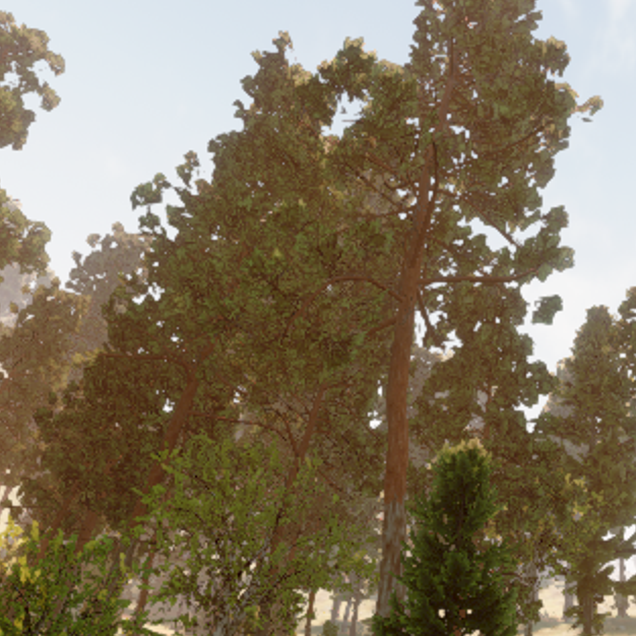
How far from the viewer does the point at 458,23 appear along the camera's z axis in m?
46.2

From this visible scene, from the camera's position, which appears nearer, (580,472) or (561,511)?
(561,511)

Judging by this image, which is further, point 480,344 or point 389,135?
point 480,344

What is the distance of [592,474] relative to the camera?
5116 cm

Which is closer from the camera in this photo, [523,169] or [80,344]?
[523,169]

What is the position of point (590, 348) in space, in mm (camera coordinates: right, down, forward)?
(24374, 2604, 56296)

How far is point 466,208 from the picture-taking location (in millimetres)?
42617

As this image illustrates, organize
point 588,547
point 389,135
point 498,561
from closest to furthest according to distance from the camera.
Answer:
point 498,561 < point 389,135 < point 588,547

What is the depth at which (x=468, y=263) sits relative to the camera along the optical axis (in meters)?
37.6

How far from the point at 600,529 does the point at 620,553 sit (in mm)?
4315

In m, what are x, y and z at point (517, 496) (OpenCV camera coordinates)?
(10.72, 9.46, 34.24)

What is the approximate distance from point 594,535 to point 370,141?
34.3 metres

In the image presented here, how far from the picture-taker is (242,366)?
144 feet

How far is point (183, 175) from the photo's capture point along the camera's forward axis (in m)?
41.8

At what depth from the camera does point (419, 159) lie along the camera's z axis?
4288 centimetres

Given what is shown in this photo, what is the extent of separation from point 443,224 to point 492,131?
22.8 feet

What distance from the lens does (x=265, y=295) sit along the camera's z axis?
32046mm

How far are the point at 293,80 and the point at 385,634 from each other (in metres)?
35.7

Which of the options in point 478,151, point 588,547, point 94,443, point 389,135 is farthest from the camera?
point 588,547

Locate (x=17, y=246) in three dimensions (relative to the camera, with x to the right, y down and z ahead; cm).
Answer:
(-2650, -649, 5986)

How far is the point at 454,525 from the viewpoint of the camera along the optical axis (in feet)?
59.4

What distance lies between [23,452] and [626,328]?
44.4 meters

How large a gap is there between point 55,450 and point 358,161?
26797mm
